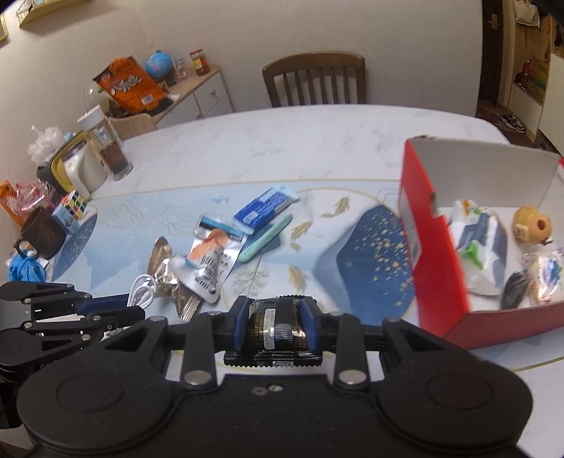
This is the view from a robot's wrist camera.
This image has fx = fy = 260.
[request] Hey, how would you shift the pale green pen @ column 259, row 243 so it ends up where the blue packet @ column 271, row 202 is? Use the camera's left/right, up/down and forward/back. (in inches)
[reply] 0.6 inches right, 2.3 inches up, 1.3 inches forward
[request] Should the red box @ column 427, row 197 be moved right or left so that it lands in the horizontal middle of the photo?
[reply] left
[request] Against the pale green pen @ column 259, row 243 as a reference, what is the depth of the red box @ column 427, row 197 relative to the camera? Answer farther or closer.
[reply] closer
